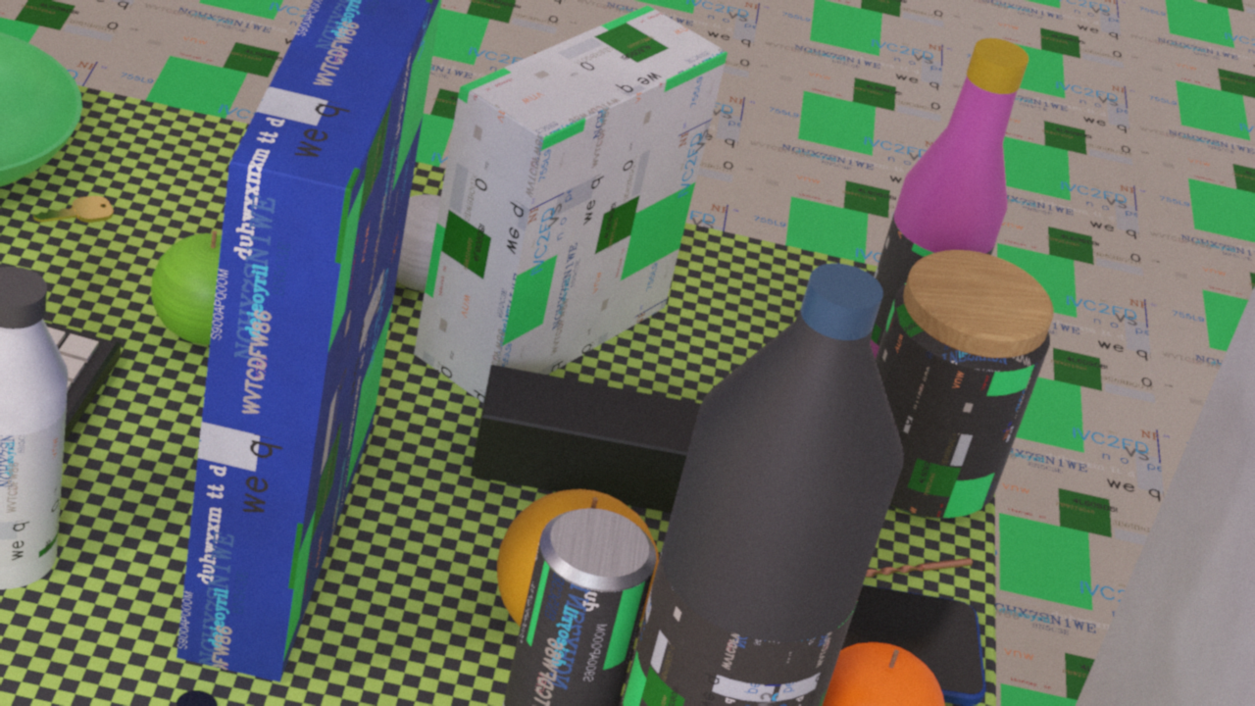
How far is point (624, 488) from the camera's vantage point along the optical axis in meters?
1.31

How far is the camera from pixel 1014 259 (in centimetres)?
278.0

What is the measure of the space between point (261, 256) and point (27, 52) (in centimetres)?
53.7

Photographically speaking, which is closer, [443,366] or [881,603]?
[881,603]

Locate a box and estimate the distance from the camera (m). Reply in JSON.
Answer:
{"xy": [566, 197], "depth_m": 1.305}

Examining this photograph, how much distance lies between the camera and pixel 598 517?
3.617ft

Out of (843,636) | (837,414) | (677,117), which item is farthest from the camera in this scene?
(677,117)

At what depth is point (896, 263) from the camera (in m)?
1.38

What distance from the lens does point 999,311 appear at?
1.30 m

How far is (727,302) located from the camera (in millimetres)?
1488

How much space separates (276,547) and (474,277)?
261 mm

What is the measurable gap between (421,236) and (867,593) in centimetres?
33.3

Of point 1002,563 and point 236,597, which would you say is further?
point 1002,563

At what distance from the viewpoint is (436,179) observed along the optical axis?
5.030 feet

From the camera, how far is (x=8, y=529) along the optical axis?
1160 mm

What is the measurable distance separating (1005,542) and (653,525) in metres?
1.13

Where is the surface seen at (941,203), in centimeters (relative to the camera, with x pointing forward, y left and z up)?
(134.7, -17.4, 8.3)

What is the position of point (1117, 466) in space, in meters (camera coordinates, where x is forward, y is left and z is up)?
(2.508, -0.505, -0.117)
